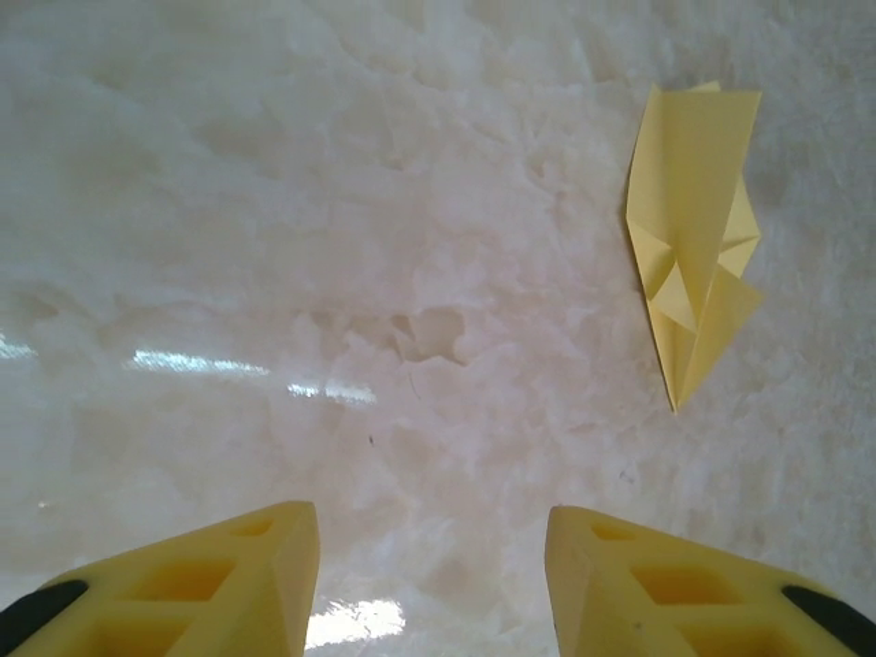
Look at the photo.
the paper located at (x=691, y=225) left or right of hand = Right.
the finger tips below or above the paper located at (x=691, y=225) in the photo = Below.
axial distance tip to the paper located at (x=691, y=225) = 24 cm.
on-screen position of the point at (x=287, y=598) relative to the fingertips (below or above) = Below.
